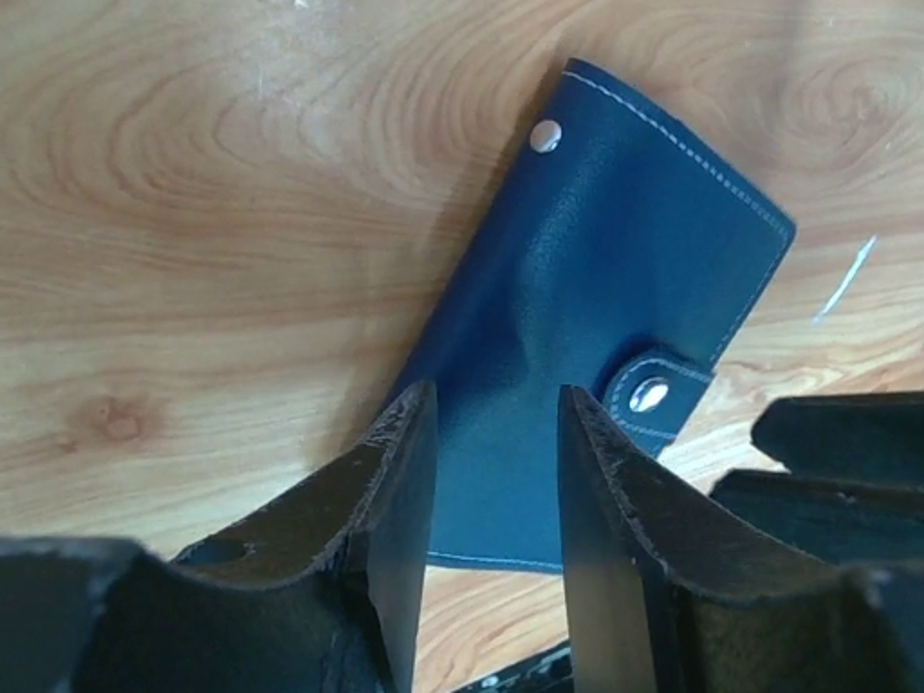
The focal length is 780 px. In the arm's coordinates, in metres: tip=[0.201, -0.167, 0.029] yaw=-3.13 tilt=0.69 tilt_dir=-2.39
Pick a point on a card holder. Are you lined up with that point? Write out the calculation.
Card holder: pixel (630, 244)
Going straight down, the gripper lands at: (467, 376)
Offset right in the image ≈ 0.035 m
Offset up in the image ≈ 0.025 m
Image right, in the arm's axes = (cos(yaw), sin(yaw)) = (cos(-3.13), sin(-3.13)) = (-1.000, -0.012)
Image up, in the arm's axes = (-sin(yaw), cos(yaw)) = (0.012, -1.000)
Move = offset right * image right + offset up * image up = 0.035 * (-1.000, -0.012) + 0.025 * (0.012, -1.000) = (-0.035, -0.025) m
New position = tip + move = (0.201, -0.167) + (-0.035, -0.025) = (0.166, -0.192) m
Distance to move = sqrt((-0.035)^2 + (-0.025)^2) = 0.043 m
Lined up (within 0.02 m)? 0.043 >= 0.02, so no
